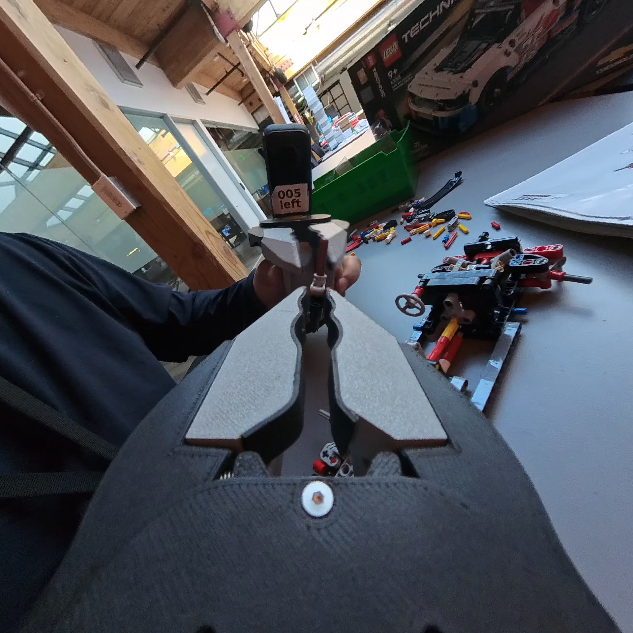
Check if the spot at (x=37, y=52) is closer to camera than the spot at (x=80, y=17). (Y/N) Y
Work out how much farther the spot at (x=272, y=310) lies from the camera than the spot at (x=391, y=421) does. 45 mm
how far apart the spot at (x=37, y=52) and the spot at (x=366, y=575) 1237 mm
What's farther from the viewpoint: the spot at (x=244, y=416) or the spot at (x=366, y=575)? The spot at (x=244, y=416)
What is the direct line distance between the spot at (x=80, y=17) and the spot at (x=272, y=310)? 5105 mm
